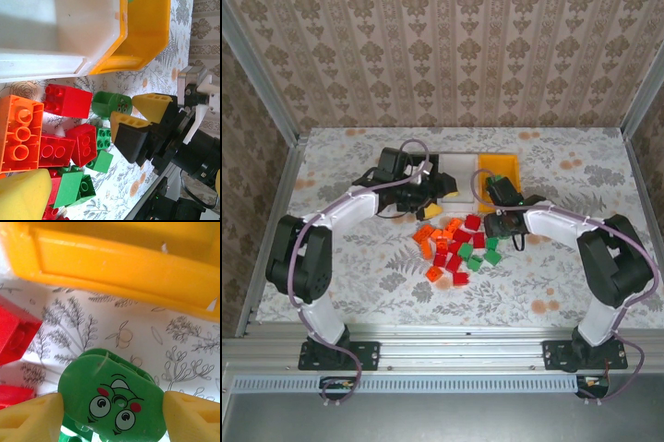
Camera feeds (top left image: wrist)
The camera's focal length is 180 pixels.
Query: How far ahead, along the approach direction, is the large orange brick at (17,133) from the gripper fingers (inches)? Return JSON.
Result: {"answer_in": 2.3}
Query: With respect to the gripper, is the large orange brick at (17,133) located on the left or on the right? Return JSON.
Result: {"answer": "left"}
